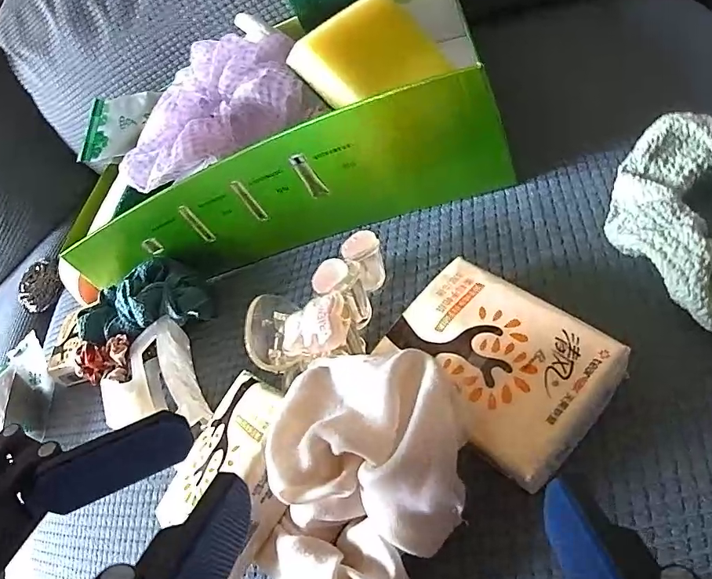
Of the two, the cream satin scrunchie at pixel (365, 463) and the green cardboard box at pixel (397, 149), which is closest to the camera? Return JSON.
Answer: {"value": "cream satin scrunchie"}
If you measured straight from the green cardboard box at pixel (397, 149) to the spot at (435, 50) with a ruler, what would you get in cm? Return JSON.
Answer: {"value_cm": 7.2}
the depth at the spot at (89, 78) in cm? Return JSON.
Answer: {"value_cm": 38.0}
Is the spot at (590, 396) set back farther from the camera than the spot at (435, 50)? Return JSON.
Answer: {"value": false}
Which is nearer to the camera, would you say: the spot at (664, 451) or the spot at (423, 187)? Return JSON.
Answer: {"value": "spot at (664, 451)"}
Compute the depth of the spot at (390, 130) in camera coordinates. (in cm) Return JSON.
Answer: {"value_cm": 20.5}
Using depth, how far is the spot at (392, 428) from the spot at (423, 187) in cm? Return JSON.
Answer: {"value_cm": 13.9}
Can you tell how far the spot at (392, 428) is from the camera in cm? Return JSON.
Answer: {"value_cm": 12.4}
